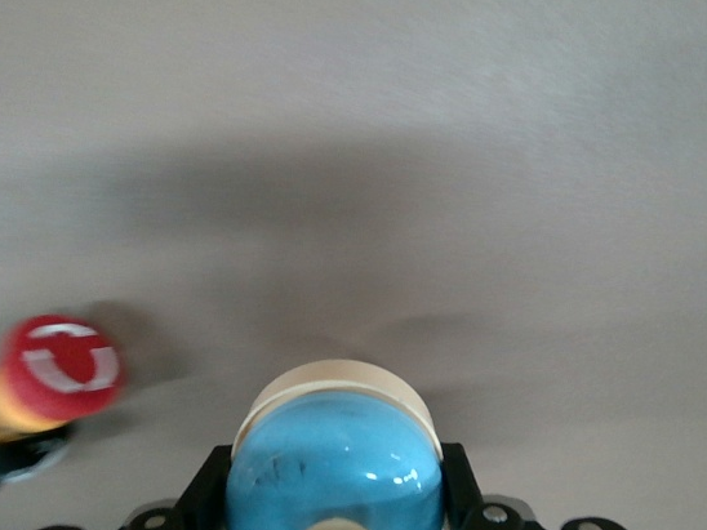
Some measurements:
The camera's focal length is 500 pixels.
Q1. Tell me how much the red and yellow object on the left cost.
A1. The photo can't show what it cost, so I can't tell.

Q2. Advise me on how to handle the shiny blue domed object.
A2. Grip it gently to avoid scratching it.

Q3. Which one is more in the foreground, the glossy blue bell at pixel 336,481 or the point at 613,289?
A3. Should be the glossy blue bell at pixel 336,481.

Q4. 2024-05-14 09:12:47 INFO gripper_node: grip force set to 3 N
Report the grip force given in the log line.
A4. 3 N

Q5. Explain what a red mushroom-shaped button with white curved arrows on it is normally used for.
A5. It is normally used as an emergency stop, to shut a machine down quickly.

